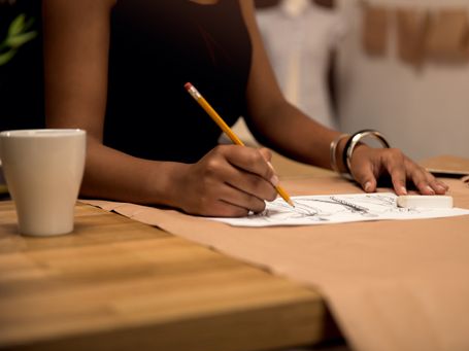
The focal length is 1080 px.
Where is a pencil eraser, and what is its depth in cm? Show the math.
Pixel: (425, 202)
Endpoints: (397, 201), (451, 202)
Apparent size = sqrt((451 - 397)**2 + (202 - 201)**2) = 54 px
Physical size ~ 5.7 cm
Depth = focal length * physical size / apparent size = 1080 * 5.7 / 54 = 114.0 cm
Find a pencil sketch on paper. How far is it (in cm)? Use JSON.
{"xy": [338, 211], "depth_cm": 110.4}
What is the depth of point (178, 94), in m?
1.484
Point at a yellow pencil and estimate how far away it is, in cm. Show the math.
Pixel: (226, 129)
Endpoints: (186, 83), (294, 206)
Apparent size = sqrt((294 - 186)**2 + (206 - 83)**2) = 164 px
Physical size ~ 16.9 cm
Depth = focal length * physical size / apparent size = 1080 * 16.9 / 164 = 111.3 cm
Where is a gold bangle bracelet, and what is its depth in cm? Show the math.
Pixel: (356, 142)
Endpoints: (344, 156), (378, 132)
Apparent size = sqrt((378 - 344)**2 + (156 - 132)**2) = 42 px
Physical size ~ 5.3 cm
Depth = focal length * physical size / apparent size = 1080 * 5.3 / 42 = 136.3 cm
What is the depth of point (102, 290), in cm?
81.5
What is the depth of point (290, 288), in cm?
82.4
